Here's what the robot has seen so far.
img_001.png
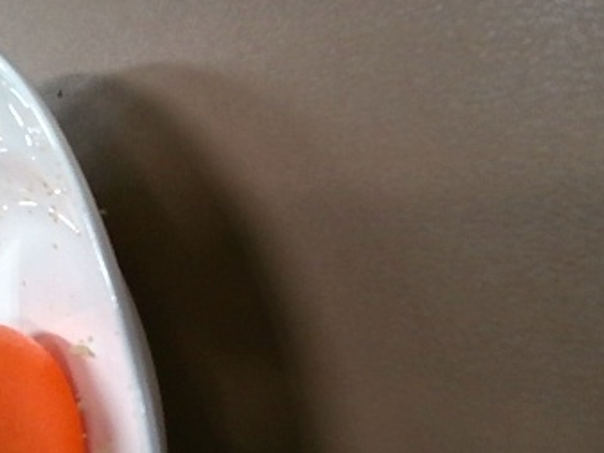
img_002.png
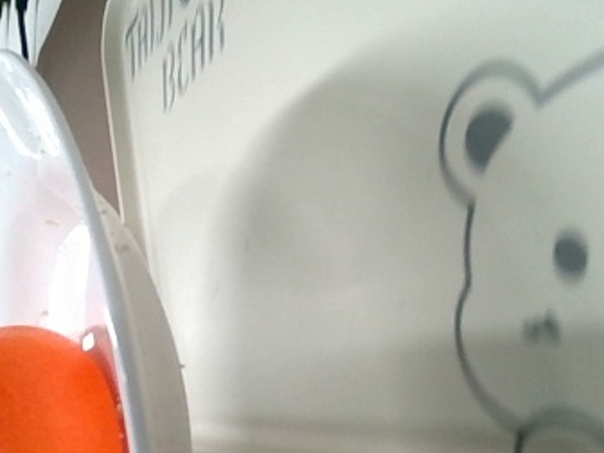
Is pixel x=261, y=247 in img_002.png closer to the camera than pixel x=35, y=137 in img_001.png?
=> No.
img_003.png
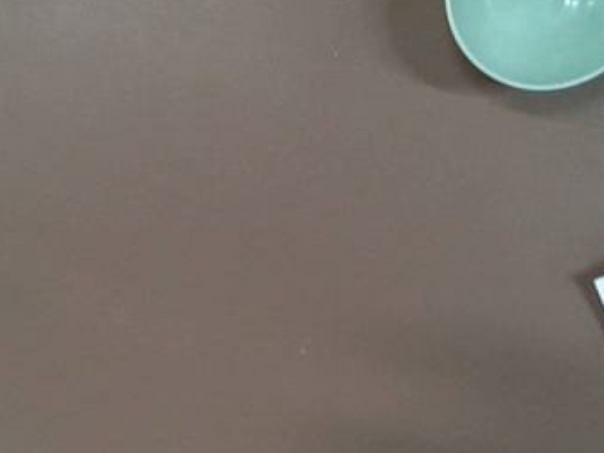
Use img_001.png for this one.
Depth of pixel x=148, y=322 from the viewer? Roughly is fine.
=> 18 centimetres.
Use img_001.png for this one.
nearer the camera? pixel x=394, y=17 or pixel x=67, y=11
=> Pixel x=394, y=17.
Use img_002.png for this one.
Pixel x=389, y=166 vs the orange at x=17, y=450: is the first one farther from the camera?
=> Yes.
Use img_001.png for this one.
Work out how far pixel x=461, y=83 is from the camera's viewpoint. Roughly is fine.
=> 12 centimetres.
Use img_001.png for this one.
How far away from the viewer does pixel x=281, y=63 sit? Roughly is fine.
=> 14 centimetres.
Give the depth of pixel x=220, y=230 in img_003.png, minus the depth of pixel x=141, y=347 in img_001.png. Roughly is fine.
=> 40 centimetres.
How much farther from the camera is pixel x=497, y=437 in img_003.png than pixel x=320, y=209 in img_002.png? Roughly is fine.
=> 28 centimetres.
